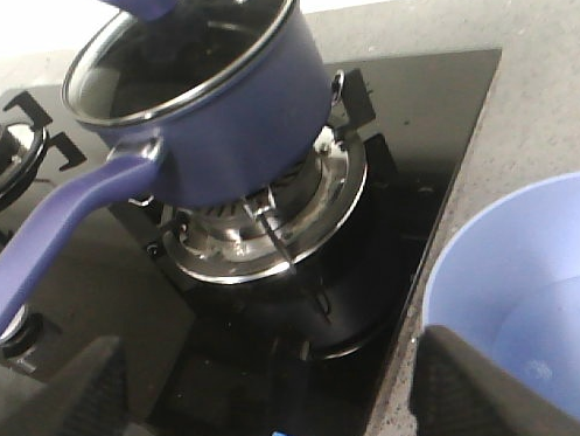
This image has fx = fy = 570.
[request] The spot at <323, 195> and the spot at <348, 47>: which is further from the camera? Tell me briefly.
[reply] Farther: the spot at <348, 47>
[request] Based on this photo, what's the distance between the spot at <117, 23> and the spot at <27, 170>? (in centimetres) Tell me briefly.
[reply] Somewhere around 34.2 cm.
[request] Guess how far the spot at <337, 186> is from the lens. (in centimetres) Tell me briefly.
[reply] Estimated at 42.1 cm.
